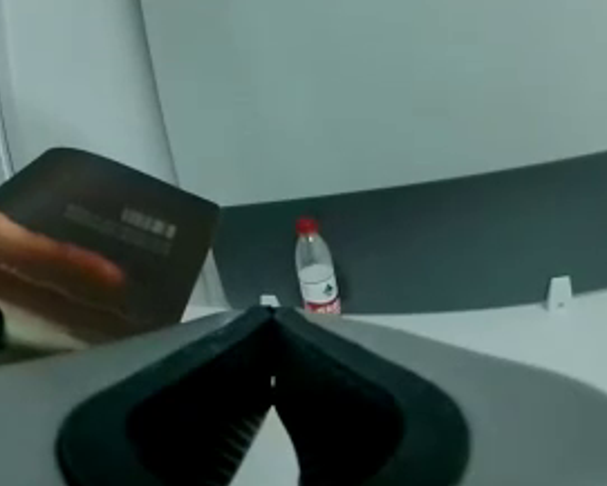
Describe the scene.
A clear plastic bottle stands on a white surface in front of a dark grey panel, with a paler surface above it. On the left, a hand holds a dark, flat object with rounded corners and some pale markings. Black gripper fingers fill the lower part of the view.
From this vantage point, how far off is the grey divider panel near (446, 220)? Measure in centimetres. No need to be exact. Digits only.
53
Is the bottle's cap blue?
No, the cap is red.
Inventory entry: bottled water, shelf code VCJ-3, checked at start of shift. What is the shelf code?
The shelf code is VCJ-3.
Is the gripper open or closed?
The gripper looks closed, with its fingertips meeting.
